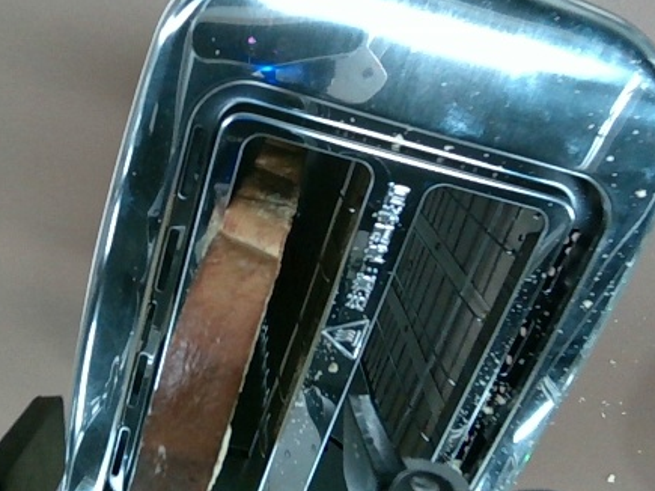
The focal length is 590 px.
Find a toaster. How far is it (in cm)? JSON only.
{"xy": [482, 125], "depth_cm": 15.1}
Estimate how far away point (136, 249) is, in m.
0.17
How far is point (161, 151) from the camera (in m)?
0.16
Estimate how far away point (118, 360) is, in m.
0.18
